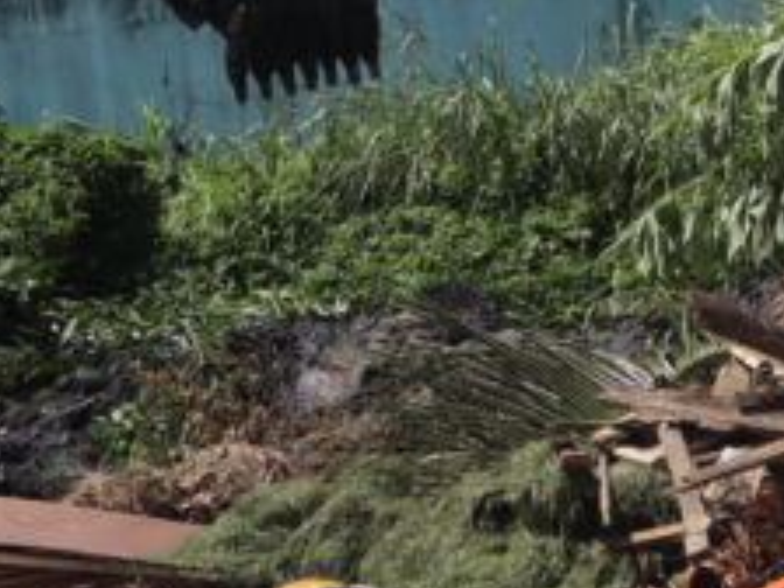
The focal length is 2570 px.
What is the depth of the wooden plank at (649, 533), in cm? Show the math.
Opposite edges: (620, 543), (686, 528)
True size ≈ 21.1 cm
Size in the image = √((686 − 620)² + (543 − 528)²) = 68 px
Distance = focal length × true size ÷ size in the image = 2570 × 21.1 ÷ 68 = 797.5 cm
